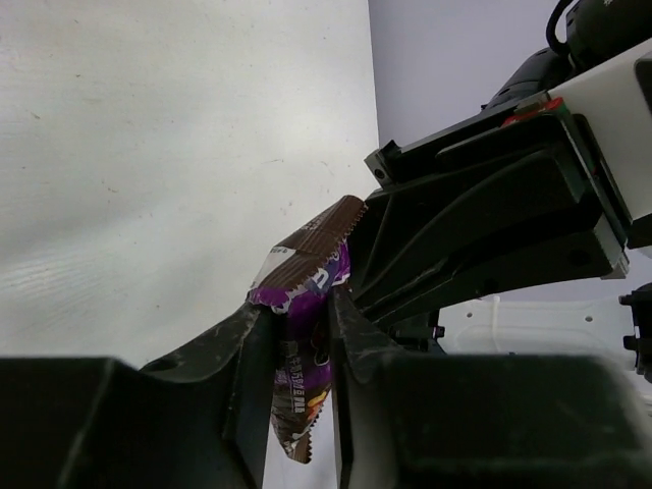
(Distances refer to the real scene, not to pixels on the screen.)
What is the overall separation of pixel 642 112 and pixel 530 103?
0.112 ft

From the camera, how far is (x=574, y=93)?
13.5cm

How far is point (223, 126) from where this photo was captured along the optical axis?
34.6 cm

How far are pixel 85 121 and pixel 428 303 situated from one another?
0.721ft

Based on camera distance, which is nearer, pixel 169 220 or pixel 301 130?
pixel 169 220

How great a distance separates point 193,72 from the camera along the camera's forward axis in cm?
31.2

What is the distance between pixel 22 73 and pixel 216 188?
155 mm

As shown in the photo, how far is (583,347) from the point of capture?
405 mm

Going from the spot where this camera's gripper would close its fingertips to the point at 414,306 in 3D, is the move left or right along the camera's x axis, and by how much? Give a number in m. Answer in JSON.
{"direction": "right", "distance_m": 0.045}

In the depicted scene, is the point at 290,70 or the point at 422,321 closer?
the point at 290,70

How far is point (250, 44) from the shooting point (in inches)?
14.78

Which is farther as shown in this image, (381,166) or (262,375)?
(381,166)

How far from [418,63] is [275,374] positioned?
0.693 meters

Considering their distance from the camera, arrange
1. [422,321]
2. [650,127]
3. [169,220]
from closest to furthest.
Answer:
[650,127]
[169,220]
[422,321]

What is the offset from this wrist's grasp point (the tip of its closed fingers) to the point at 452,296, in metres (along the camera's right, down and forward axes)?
(0.061, 0.003, 0.015)

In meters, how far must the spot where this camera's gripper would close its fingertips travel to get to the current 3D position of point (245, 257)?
0.236

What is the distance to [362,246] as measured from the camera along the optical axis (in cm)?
19.1

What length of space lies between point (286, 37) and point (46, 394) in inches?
18.46

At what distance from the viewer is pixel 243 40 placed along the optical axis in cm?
36.7

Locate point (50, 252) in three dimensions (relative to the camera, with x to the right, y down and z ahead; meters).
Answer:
(-0.148, 0.002, 0.219)

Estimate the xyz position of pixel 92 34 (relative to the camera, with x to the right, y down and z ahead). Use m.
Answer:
(-0.136, -0.129, 0.237)

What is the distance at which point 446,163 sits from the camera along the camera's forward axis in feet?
0.531

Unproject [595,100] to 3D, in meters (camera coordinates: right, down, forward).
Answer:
(0.094, -0.050, 0.134)

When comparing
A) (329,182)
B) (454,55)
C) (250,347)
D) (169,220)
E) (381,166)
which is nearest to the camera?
(250,347)

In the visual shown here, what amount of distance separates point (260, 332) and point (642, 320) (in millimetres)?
433

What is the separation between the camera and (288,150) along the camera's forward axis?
443mm

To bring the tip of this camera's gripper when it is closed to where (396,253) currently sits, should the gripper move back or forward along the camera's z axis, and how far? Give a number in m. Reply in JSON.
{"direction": "forward", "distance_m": 0.024}
